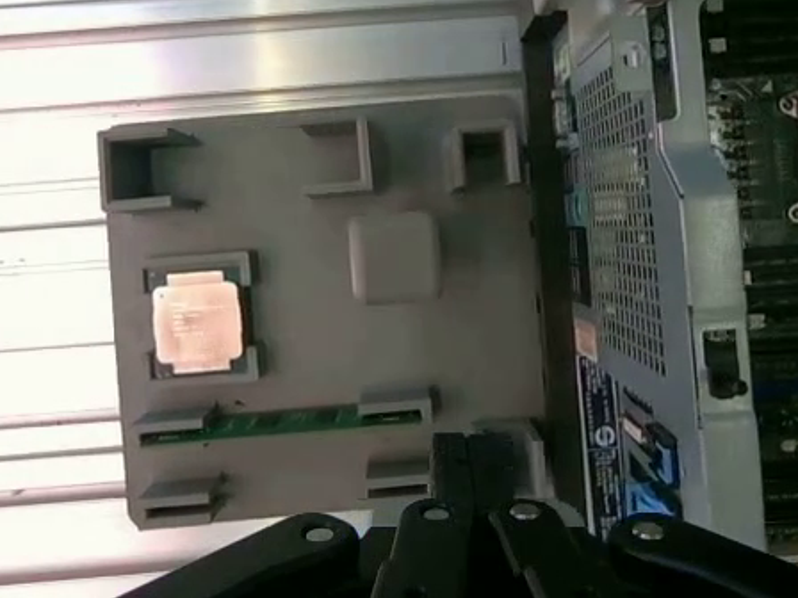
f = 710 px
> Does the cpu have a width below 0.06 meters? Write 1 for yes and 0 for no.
1
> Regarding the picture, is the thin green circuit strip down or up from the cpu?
down
